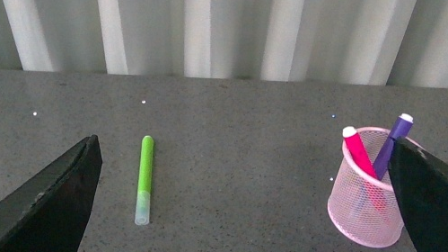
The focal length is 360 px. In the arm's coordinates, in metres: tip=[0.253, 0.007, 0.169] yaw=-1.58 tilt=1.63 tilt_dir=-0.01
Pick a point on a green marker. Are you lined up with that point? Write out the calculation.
Green marker: at (144, 184)
Spot straight below the gripper: below the image
Offset right in the image: about -0.080 m
Offset up in the image: about 0.248 m
Image right, in the arm's axes = (cos(yaw), sin(yaw)) = (cos(-1.58), sin(-1.58)) = (-0.009, -1.000)
Image up, in the arm's axes = (-sin(yaw), cos(yaw)) = (1.000, -0.009)
Move = offset right * image right + offset up * image up = -0.080 * (-0.009, -1.000) + 0.248 * (1.000, -0.009) = (0.249, 0.078) m
Goal = tip + move = (0.253, 0.007) + (0.249, 0.078) = (0.502, 0.085) m
Distance to move = sqrt(0.249^2 + 0.078^2) = 0.261 m
Lined up (within 0.02 m)? 0.261 >= 0.02, so no
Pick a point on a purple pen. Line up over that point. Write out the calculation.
Purple pen: at (403, 124)
Spot straight below the gripper: below the image
Offset right in the image: about 0.189 m
Offset up in the image: about 0.215 m
Image right, in the arm's axes = (cos(yaw), sin(yaw)) = (cos(-1.58), sin(-1.58)) = (-0.009, -1.000)
Image up, in the arm's axes = (-sin(yaw), cos(yaw)) = (1.000, -0.009)
Move = offset right * image right + offset up * image up = 0.189 * (-0.009, -1.000) + 0.215 * (1.000, -0.009) = (0.213, -0.191) m
Goal = tip + move = (0.253, 0.007) + (0.213, -0.191) = (0.466, -0.184) m
Distance to move = sqrt(0.213^2 + (-0.191)^2) = 0.286 m
Lined up before moving (within 0.02 m)? 0.286 >= 0.02, so no
